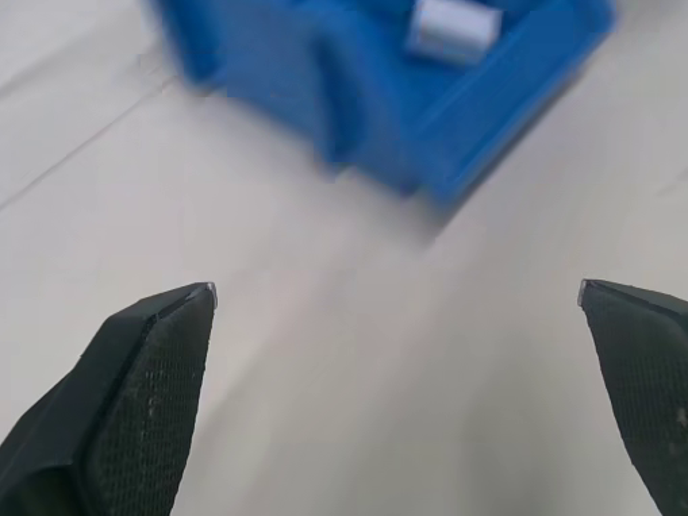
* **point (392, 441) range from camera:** 15.8 centimeters
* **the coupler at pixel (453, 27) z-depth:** 22.9 centimeters
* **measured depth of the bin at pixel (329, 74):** 17.6 centimeters
